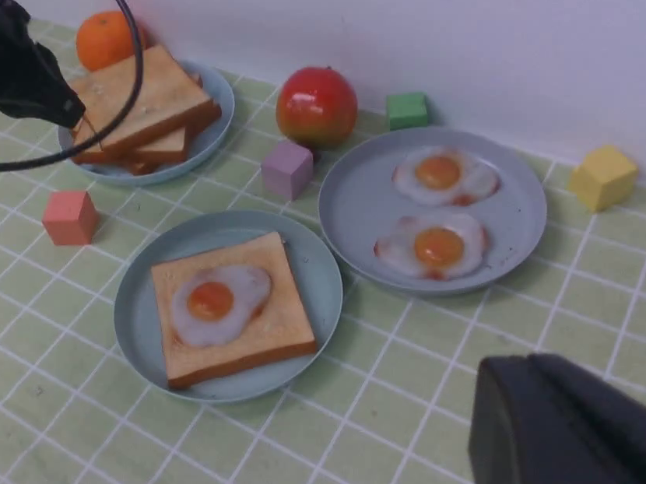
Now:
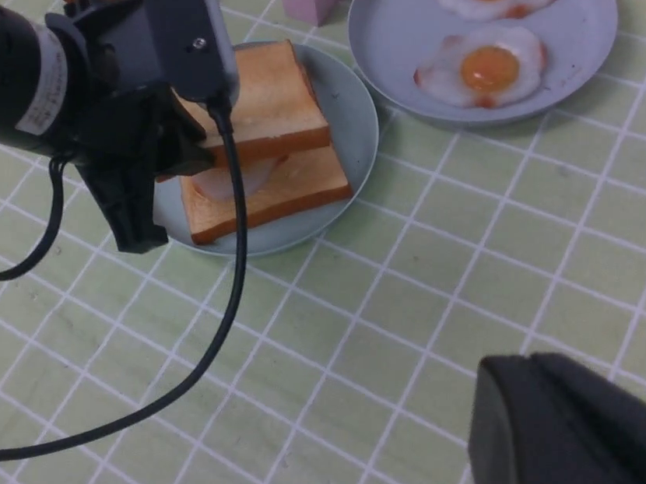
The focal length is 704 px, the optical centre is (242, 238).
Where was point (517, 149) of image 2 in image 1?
[463, 318]
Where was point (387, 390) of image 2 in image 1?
out of view
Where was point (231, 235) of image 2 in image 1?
[205, 382]
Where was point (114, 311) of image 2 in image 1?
[86, 453]
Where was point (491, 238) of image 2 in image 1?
[441, 397]
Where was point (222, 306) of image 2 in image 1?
[192, 451]
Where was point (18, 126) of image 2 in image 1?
moved
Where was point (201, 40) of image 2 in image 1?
moved
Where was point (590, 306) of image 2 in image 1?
hidden
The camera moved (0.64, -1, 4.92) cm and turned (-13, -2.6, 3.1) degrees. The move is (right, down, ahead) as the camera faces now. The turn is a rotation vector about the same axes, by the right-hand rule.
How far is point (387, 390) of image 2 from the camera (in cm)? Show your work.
Same point in image 1: out of view, so can't triangulate
Depth by eye ≈ 42.6 cm
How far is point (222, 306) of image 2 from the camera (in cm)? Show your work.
Same point in image 1: (192, 451)
Lens distortion: small
With the camera's turn undone = (192, 451) rotated by (13, 2.6, -3.1) degrees = (232, 286)
Shift in y = 286 - 306 = -20 px
Pixels from centre = 286 - 238 = 48 px
Depth = (focal length · move down - pixels from centre · move ahead) / shift = (704 · (-1) - 48 · 4.92) / (-20) = (-704 - 236.16) / (-20) = -940.16 / (-20) = 47.0 cm
